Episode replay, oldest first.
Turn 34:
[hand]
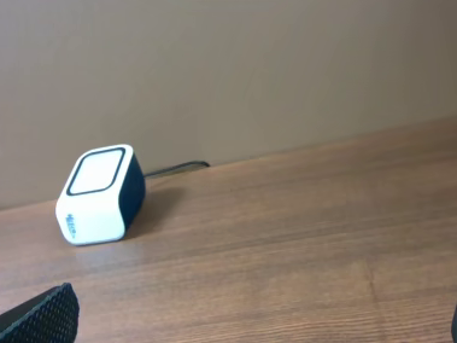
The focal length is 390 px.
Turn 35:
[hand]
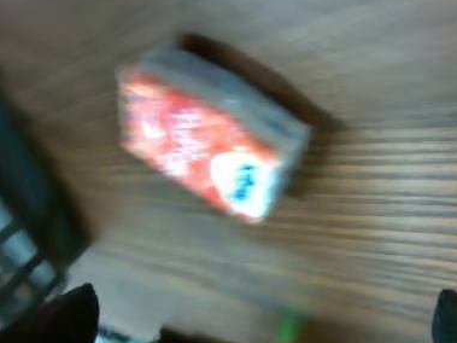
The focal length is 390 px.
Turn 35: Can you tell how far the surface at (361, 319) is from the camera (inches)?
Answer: 8.7
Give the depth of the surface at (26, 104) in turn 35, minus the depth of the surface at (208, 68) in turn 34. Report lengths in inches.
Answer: -11.7
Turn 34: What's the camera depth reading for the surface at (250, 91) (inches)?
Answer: 23.2
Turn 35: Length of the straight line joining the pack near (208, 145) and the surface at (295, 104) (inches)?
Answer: 1.5
